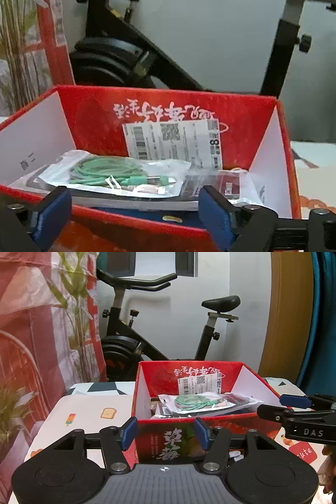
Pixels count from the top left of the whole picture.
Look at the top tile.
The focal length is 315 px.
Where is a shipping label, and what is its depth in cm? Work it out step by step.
Position in the image: (171, 139)
Edge pixels: (127, 148), (220, 143)
Apparent size = √((220 − 127)² + (148 − 143)²) = 93 px
Physical size ≈ 12.6 cm
Distance = focal length × physical size ÷ apparent size = 315 × 12.6 ÷ 93 = 42.7 cm
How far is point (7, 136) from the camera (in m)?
0.34
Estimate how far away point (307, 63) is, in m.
1.04
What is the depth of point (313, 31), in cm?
98.2
